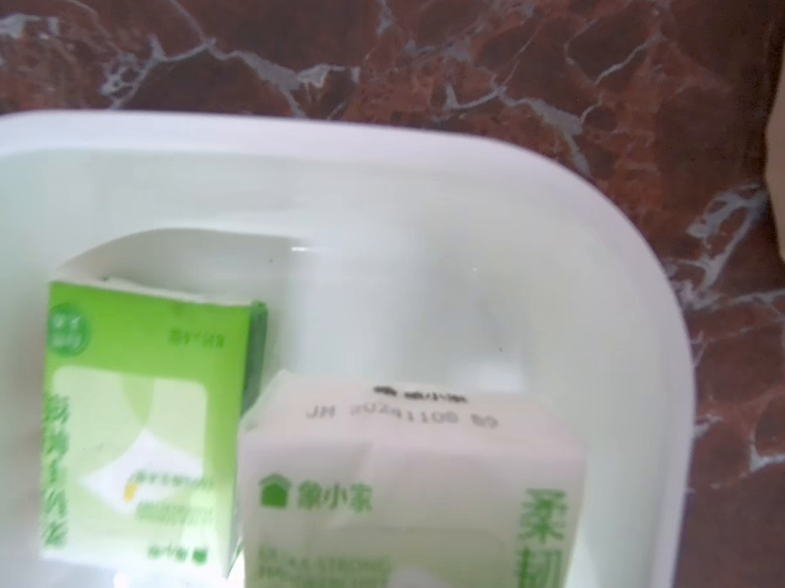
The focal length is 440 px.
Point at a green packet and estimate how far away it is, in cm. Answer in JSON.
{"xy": [153, 358], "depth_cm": 11.3}
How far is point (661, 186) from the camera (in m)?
0.144
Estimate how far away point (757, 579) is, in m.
0.166
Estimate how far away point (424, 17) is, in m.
0.133
